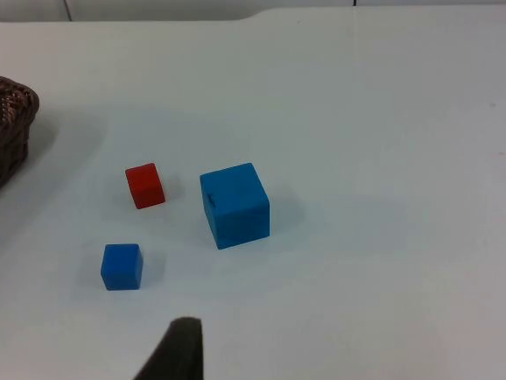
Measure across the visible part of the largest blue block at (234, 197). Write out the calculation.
Actual size ≈ 6.8 cm
Edge pixels: (227, 168), (246, 242)
Apparent size = √((246 − 227)² + (242 − 168)²) = 76 px
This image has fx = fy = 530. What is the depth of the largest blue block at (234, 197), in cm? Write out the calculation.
Distance = focal length × actual size ÷ apparent size = 530 × 6.8 ÷ 76 = 47.4 cm
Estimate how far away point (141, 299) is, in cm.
44.5
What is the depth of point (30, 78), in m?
0.661
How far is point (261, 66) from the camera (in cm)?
64.7
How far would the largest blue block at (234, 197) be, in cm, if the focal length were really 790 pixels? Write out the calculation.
Distance = focal length × actual size ÷ apparent size = 790 × 6.8 ÷ 76 = 70.7 cm
